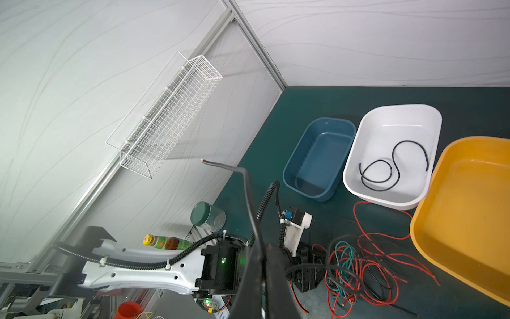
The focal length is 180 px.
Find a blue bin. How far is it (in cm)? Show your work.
Position in the image: (312, 176)
Endpoints: (302, 194), (340, 119)
Apparent span = sqrt((340 - 302)^2 + (194 - 119)^2) = 84 px
True span ≈ 24.9 cm
Depth = focal length * true span / apparent span = 180 * 24.9 / 84 = 53.4 cm
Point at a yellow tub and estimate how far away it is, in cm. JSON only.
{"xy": [461, 219], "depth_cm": 34.2}
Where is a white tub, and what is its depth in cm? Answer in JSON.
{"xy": [390, 124], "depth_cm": 50.0}
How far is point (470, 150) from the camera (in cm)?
35.6
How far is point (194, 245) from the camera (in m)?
0.339
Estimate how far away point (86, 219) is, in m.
0.571
